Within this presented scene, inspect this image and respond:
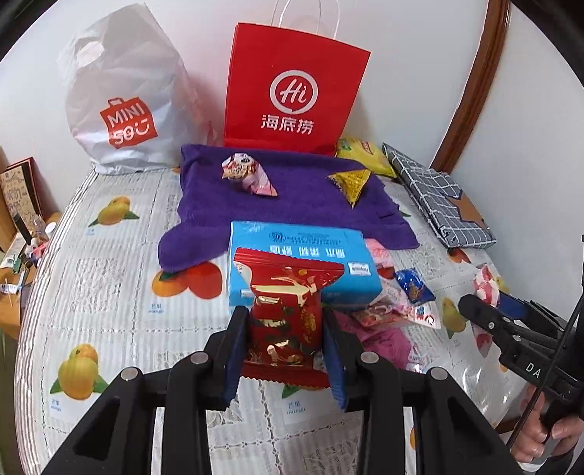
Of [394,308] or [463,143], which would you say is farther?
[463,143]

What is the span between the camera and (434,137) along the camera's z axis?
631mm

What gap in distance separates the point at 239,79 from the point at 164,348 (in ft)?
1.301

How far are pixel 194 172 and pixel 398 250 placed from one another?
0.347 meters

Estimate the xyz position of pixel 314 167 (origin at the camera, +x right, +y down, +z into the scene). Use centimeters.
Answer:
(4.5, -14.0, 46.2)

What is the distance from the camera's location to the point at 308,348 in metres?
0.099

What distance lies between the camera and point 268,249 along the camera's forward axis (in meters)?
0.226

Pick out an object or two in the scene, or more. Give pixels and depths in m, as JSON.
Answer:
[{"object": "purple towel", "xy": [287, 204], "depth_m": 0.375}, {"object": "fruit-print tablecloth", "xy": [94, 262], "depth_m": 0.225}]

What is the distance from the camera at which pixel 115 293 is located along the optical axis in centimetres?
20.9

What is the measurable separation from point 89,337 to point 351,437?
28.7cm

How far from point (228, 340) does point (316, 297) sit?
0.144 feet

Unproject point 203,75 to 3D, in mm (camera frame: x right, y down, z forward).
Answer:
(-178, -341, 385)

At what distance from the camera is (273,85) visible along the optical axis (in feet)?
1.130

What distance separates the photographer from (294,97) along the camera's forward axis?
0.367 m

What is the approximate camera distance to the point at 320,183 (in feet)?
1.442

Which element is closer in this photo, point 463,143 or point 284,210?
point 284,210

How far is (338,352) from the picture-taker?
7.7 cm

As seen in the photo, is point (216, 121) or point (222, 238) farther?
point (216, 121)
